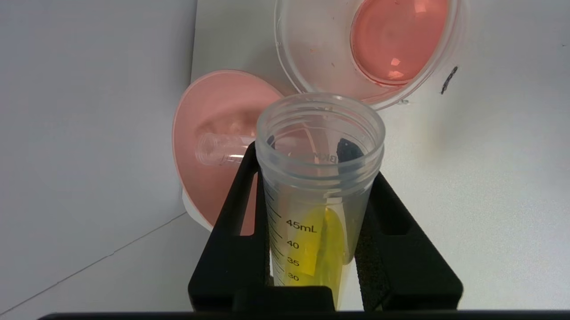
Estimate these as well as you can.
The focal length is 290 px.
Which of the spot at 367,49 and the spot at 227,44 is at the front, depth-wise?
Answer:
spot at 367,49
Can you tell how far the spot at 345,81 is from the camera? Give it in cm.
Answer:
23.6
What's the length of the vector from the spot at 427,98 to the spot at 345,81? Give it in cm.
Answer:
6.3
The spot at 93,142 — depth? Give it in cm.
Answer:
26.8
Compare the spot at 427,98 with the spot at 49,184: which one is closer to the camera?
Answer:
spot at 427,98
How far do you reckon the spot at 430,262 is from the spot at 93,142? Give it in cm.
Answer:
29.5
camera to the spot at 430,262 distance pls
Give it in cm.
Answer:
6.8
